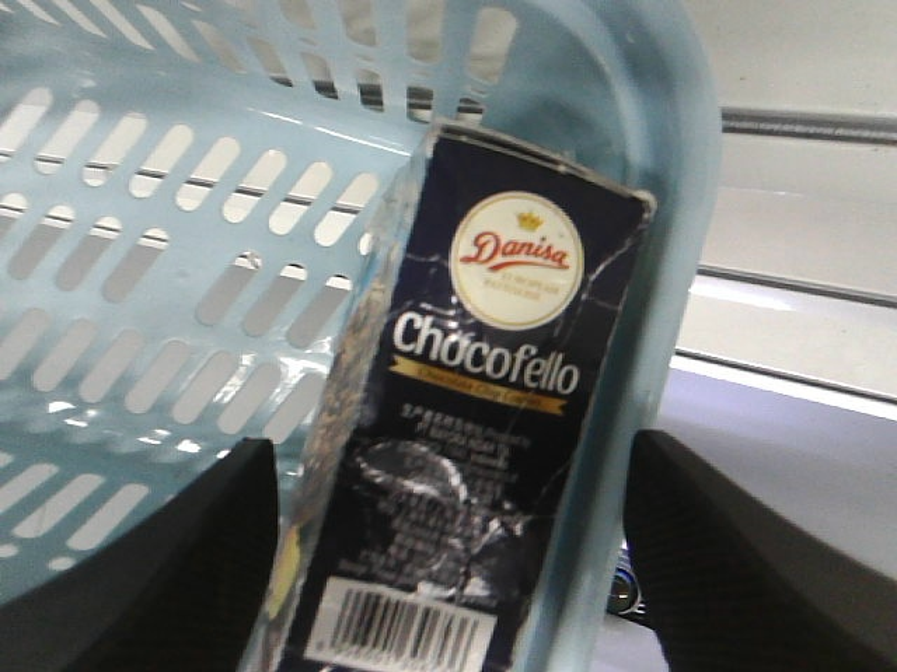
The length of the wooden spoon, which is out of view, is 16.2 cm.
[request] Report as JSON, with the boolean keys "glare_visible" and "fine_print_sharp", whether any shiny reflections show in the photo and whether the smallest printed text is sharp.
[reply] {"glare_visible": true, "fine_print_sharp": false}
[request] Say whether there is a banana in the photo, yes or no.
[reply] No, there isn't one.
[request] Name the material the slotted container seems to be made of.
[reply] It seems to be made of plastic.
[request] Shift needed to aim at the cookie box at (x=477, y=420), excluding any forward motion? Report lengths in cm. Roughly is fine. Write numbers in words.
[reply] zero centimetres right, then one centimetre up
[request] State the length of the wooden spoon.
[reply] The wooden spoon is 16.2 cm long.
